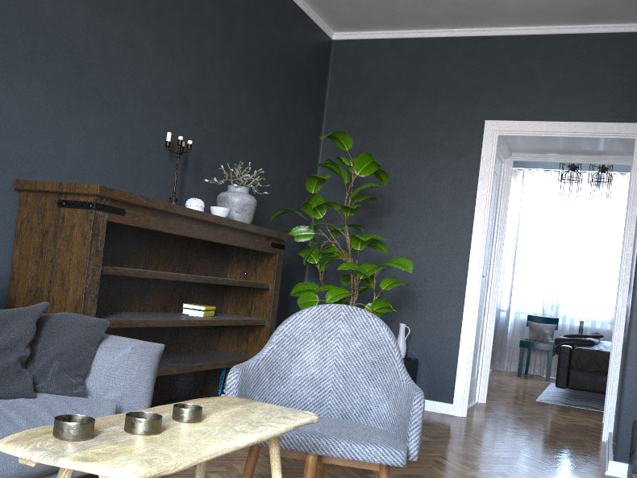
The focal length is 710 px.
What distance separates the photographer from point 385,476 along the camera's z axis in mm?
2289

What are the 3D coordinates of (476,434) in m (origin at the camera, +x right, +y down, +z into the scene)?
(1.06, 1.31, 4.73)

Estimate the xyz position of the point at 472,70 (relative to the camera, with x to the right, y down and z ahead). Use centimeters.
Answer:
(121, -131, 567)

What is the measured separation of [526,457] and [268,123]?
2.84 meters

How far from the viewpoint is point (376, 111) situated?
593 centimetres

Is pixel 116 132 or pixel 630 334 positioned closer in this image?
pixel 116 132

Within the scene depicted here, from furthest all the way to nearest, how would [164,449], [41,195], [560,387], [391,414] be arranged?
[560,387]
[41,195]
[391,414]
[164,449]

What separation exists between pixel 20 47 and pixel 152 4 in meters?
0.99

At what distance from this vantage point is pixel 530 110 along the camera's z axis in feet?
17.9

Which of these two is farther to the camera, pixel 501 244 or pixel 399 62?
pixel 501 244

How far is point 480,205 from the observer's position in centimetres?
549

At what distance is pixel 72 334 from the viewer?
94.7 inches

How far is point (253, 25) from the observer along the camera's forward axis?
4881 mm

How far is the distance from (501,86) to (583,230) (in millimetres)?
4584

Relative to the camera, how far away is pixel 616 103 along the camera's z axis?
206 inches

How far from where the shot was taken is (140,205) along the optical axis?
3.20m

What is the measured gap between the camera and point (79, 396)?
7.63 ft

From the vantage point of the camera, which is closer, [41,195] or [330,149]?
[41,195]

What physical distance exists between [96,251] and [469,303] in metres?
3.27

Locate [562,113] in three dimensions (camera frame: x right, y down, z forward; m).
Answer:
(1.81, -0.93, 5.38)

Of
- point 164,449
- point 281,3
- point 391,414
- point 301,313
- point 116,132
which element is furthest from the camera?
point 281,3

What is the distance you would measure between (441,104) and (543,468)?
298 centimetres

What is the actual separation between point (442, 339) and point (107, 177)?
2.99m
